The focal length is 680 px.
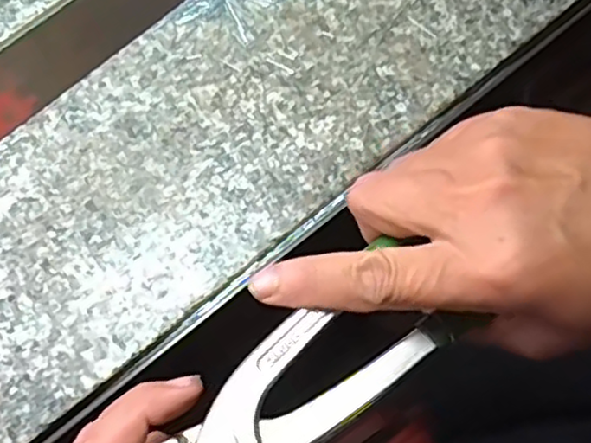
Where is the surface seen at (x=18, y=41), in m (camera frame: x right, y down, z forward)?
(-0.143, -0.093, 0.346)

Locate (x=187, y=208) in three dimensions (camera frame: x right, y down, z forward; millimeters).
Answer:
(-56, -6, 343)

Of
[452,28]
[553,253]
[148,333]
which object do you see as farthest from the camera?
[452,28]

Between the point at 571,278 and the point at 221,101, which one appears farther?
the point at 221,101

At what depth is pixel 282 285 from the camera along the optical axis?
0.22 metres

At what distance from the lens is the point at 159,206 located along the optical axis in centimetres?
34.2

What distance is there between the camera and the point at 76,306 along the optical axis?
0.32 meters

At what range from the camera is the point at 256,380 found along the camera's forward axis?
0.704 feet

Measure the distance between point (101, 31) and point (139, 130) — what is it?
0.06m

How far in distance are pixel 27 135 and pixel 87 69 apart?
50 millimetres

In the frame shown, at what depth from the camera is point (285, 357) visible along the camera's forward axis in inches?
8.61

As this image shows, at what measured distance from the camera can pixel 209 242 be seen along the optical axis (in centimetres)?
33.5

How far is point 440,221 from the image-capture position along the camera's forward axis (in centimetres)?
21.3

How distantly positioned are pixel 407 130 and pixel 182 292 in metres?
0.15

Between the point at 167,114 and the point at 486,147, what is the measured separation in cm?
19.8

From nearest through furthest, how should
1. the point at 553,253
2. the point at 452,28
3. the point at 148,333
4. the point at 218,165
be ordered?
the point at 553,253
the point at 148,333
the point at 218,165
the point at 452,28

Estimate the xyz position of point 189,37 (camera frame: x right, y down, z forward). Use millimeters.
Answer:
(-61, -104, 386)

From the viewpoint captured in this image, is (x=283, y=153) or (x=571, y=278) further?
(x=283, y=153)

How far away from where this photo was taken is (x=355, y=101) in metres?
0.37

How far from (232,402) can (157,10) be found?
0.26 meters

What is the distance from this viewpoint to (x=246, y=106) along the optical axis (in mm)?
369

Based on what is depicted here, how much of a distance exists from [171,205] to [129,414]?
14.8 cm

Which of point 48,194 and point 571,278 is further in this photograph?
point 48,194
